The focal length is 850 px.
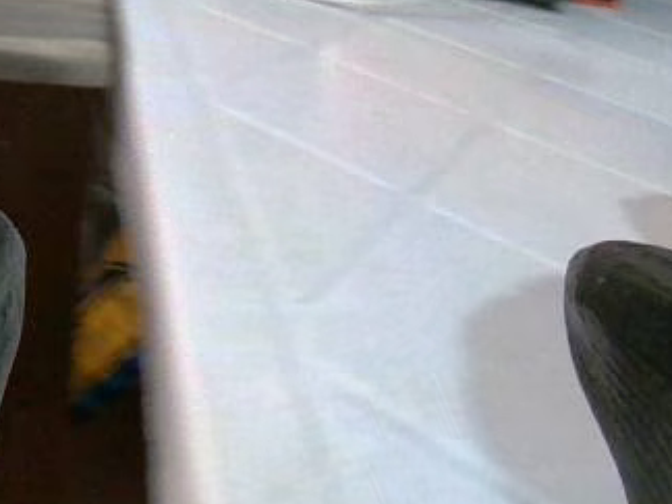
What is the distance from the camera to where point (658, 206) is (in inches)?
13.60

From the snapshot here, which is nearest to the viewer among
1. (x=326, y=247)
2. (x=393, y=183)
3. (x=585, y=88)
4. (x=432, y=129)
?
(x=326, y=247)

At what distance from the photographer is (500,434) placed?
20.8 cm

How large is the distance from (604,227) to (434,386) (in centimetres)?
13.0

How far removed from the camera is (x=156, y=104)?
0.33 m

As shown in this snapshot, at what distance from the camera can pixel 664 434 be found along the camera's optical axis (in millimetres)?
85

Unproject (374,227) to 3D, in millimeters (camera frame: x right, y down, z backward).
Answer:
(12, -8, -278)

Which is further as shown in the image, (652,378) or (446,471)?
(446,471)

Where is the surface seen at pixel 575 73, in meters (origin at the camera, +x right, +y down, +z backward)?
(0.135, -0.101, -0.491)

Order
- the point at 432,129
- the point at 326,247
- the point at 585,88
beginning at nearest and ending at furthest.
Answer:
the point at 326,247 → the point at 432,129 → the point at 585,88

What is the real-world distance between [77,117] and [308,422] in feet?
0.75

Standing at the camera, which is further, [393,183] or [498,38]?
[498,38]

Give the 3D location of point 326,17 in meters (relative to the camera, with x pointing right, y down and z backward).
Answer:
(-0.006, -0.135, -0.484)

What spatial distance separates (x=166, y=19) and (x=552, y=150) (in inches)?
7.97

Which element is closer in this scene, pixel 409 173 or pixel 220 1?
pixel 409 173

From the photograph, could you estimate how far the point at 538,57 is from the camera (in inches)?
19.87

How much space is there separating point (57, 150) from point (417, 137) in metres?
0.17

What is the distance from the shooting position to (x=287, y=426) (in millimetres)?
193

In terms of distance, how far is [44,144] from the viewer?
14.88 inches

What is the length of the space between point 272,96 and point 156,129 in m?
0.07

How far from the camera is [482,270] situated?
0.886ft

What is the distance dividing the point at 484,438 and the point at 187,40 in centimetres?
26.8

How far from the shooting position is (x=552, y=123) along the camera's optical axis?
408mm
